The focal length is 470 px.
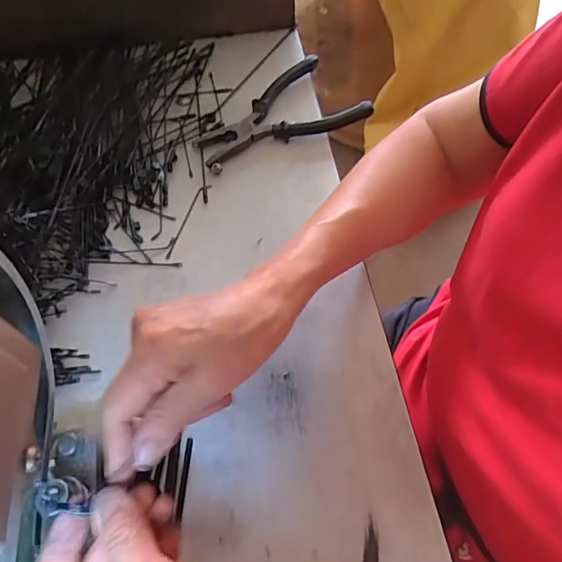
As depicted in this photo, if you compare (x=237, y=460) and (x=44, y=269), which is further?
(x=44, y=269)

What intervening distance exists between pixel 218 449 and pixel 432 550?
0.480 feet

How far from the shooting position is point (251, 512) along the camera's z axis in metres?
0.303

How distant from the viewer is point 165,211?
0.422 meters

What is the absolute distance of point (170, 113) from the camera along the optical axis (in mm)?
480

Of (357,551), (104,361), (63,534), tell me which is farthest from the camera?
(104,361)

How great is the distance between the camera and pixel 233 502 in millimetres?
306

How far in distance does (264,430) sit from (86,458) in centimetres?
11.3

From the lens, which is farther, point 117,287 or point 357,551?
point 117,287

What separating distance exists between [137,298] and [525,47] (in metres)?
0.332

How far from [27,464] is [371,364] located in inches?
9.26

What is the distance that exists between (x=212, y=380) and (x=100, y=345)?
15.0cm

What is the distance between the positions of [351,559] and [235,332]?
0.160 meters

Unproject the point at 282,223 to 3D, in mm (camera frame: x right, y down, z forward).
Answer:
(1, -52, 420)

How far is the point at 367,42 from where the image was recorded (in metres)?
1.244

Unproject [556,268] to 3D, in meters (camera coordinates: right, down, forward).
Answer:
(0.143, -0.007, 0.242)

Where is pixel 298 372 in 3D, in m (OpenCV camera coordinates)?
(0.013, 0.067, 0.348)

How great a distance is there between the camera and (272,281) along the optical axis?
269 mm

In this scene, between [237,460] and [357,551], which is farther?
[237,460]

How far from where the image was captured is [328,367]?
35.2cm

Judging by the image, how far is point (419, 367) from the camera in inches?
16.20

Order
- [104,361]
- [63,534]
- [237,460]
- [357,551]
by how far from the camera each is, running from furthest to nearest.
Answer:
[104,361]
[237,460]
[357,551]
[63,534]

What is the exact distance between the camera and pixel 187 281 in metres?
0.391
